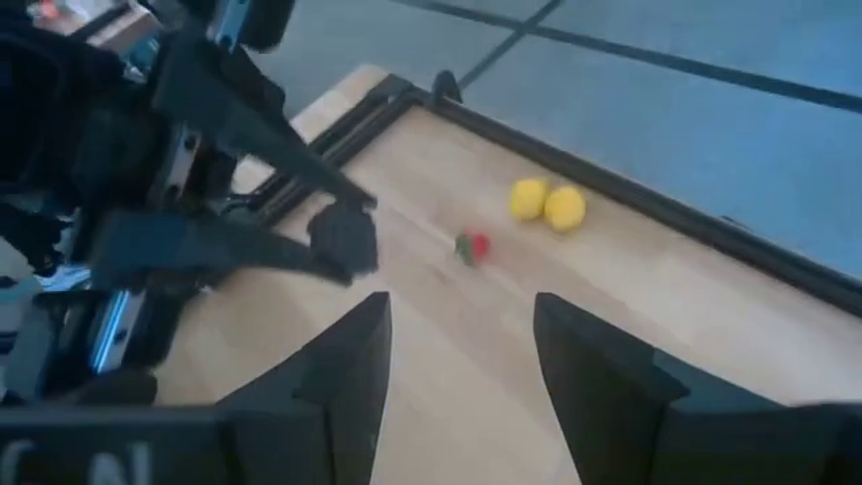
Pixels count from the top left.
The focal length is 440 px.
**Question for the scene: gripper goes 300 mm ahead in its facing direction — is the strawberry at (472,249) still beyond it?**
Yes.

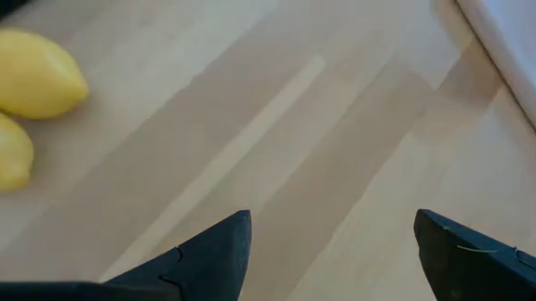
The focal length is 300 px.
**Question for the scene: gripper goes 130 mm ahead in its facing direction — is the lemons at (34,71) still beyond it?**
No.

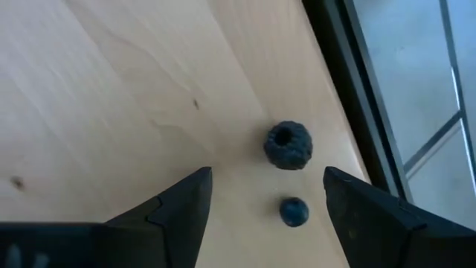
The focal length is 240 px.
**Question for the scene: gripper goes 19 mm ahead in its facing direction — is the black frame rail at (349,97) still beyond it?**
Yes.

